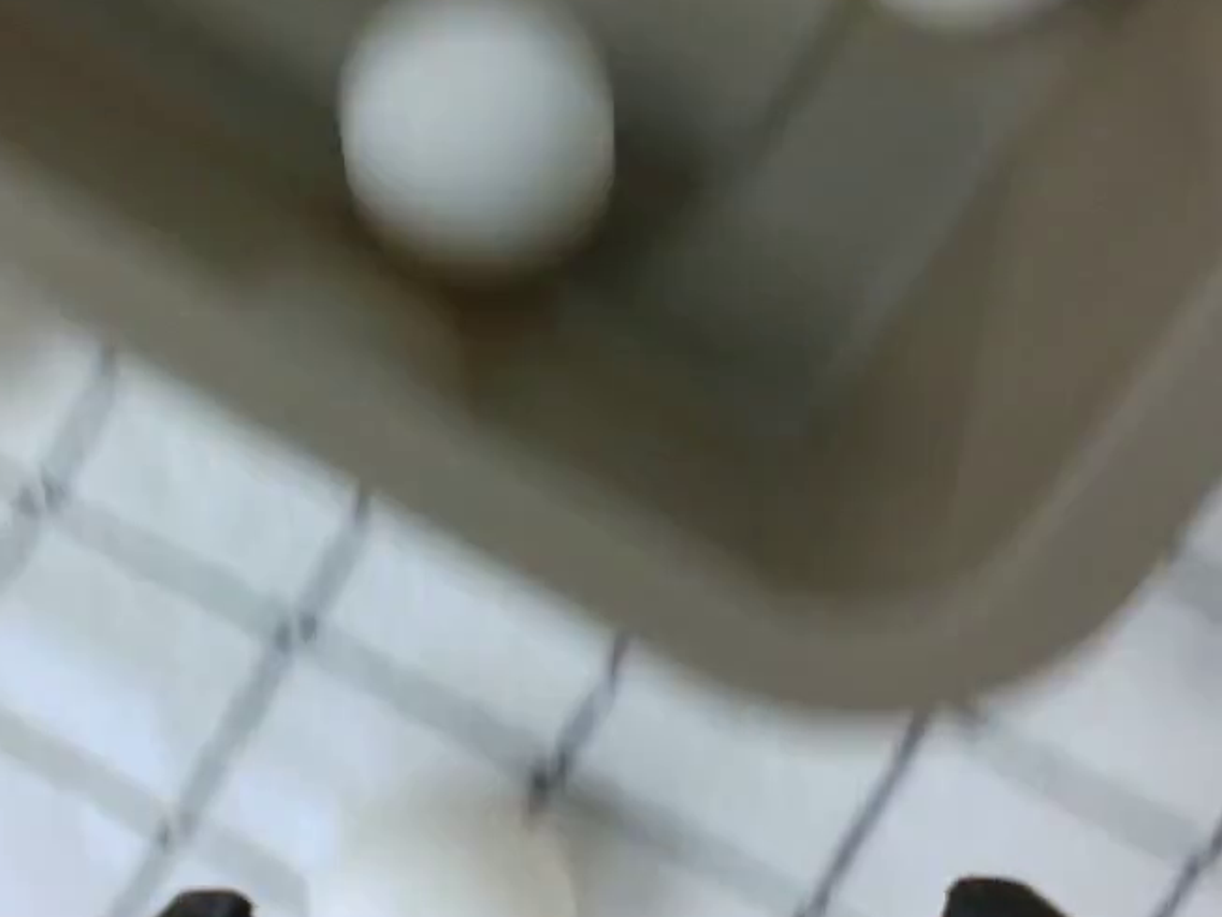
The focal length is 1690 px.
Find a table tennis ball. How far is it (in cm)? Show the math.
Position in the image: (480, 122)
Edge pixels: (341, 127), (612, 127)
Span in the image = 612 - 341 = 271 px
Actual span: about 4.1 cm
Distance from the camera = focal length * actual span / span in the image = 1690 * 4.1 / 271 = 25.6 cm
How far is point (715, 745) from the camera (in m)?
0.278
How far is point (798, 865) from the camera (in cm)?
27.8
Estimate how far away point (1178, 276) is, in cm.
19.5
